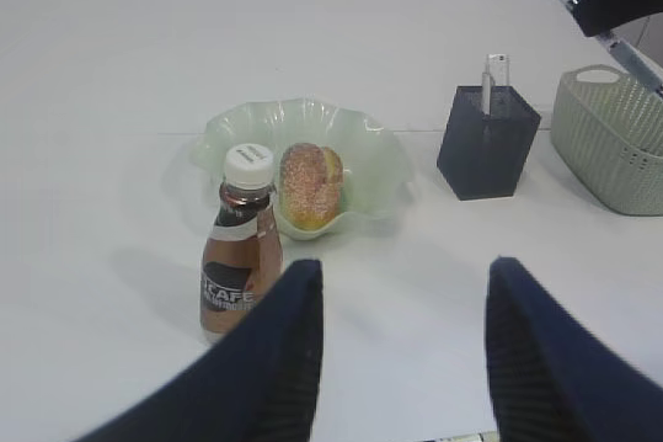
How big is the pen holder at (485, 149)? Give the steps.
Real size ≈ 13.2 cm
Edge pixels: (473, 198), (503, 86)
Size in pixels = sqrt((503 - 473)^2 + (198 - 86)^2) = 116 px
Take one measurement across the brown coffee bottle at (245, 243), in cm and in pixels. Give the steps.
Real size ≈ 4.9 cm
Edge pixels: (208, 241), (279, 245)
Size in pixels = sqrt((279 - 208)^2 + (245 - 241)^2) = 71 px
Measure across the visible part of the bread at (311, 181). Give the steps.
Real size ≈ 8.6 cm
Edge pixels: (311, 144), (311, 229)
Size in pixels = 229 - 144 = 85 px
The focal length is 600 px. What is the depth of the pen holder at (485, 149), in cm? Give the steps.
Distance from the camera = focal length * real size / size in pixels = 600 * 13.2 / 116 = 68.3 cm
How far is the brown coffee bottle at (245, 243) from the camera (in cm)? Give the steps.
Distance from the camera = focal length * real size / size in pixels = 600 * 4.9 / 71 = 41.4 cm
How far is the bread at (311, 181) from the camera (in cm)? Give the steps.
Distance from the camera = focal length * real size / size in pixels = 600 * 8.6 / 85 = 60.7 cm
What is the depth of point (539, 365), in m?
0.083
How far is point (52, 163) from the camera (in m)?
0.613
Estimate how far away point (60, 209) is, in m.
0.561
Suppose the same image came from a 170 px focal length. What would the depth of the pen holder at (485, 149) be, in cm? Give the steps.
Distance from the camera = focal length * real size / size in pixels = 170 * 13.2 / 116 = 19.3 cm
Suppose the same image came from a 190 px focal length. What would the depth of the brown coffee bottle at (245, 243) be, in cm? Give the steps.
Distance from the camera = focal length * real size / size in pixels = 190 * 4.9 / 71 = 13.1 cm
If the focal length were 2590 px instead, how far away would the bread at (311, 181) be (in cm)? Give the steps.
Distance from the camera = focal length * real size / size in pixels = 2590 * 8.6 / 85 = 262.0 cm
